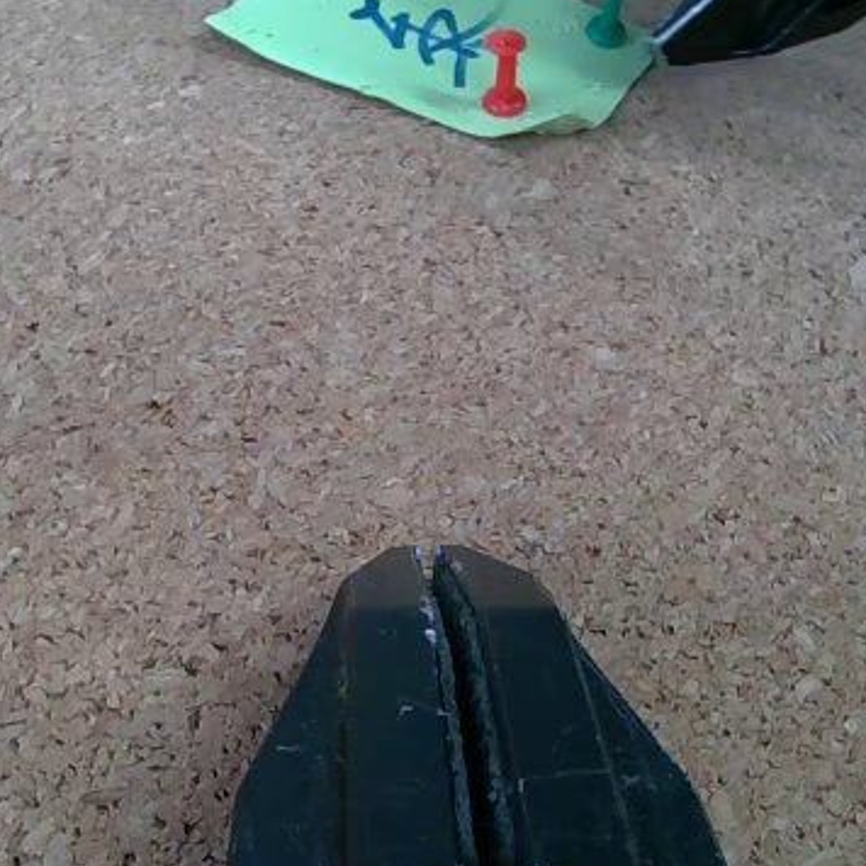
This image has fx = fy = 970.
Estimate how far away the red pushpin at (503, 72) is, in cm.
15.6
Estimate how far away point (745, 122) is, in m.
0.165
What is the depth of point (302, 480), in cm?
11.7
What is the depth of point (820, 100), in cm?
17.0
